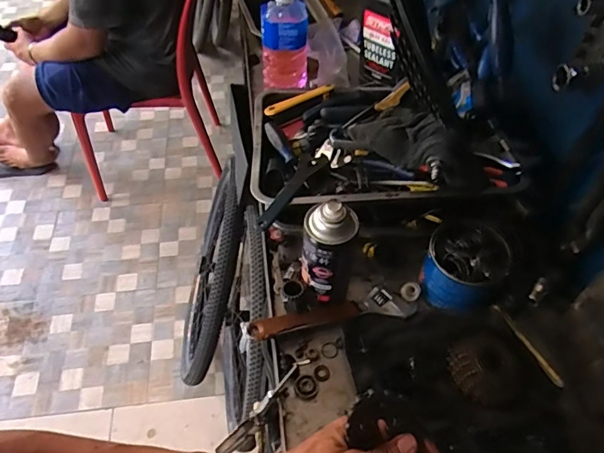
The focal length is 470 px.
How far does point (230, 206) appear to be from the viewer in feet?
3.68

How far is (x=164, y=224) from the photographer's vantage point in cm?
183.7

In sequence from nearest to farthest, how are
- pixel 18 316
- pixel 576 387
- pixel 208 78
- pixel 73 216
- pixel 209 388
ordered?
1. pixel 576 387
2. pixel 209 388
3. pixel 18 316
4. pixel 73 216
5. pixel 208 78

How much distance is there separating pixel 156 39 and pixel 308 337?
1.18 meters

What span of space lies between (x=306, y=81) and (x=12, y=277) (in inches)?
54.42

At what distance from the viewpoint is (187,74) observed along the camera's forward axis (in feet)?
5.24

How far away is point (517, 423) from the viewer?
1.855 feet

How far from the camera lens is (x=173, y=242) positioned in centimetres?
180.8

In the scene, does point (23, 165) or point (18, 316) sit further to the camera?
point (23, 165)

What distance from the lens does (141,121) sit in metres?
2.24

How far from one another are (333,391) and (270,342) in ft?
0.33

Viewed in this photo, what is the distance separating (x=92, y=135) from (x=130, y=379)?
1218 millimetres

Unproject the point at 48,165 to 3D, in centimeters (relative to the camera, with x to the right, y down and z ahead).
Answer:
(-107.3, -26.0, 201.2)

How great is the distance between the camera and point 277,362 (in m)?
0.61

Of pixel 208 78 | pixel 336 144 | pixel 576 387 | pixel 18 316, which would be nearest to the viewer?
pixel 576 387

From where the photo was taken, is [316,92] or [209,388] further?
[209,388]

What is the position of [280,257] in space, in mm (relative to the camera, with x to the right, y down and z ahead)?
(-33, 47, 718)

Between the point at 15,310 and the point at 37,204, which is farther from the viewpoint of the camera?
the point at 37,204

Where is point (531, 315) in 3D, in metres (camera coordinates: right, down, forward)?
(0.319, 0.123, 0.658)

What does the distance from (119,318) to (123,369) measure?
0.18 meters

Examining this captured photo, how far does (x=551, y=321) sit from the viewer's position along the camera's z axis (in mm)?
644

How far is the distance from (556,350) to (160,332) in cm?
126.4

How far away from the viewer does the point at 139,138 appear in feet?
7.20
